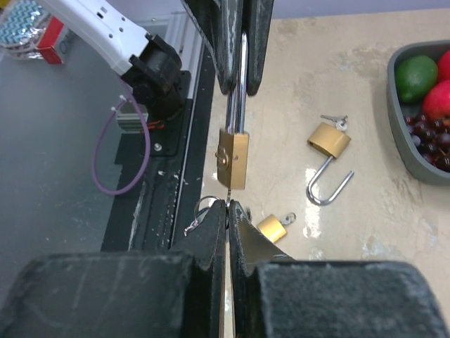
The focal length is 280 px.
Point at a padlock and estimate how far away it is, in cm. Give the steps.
Location: (271, 227)
Edge pixels: (271, 215), (286, 234)
Span in the image = √((286 - 271)² + (234 - 215)²) = 24 px
True span ≈ 3.5 cm
Distance from the camera = focal length × true span / span in the image = 280 × 3.5 / 24 = 40.8 cm
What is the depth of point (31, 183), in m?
0.510
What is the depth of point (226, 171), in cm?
13.2
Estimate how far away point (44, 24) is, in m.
0.630
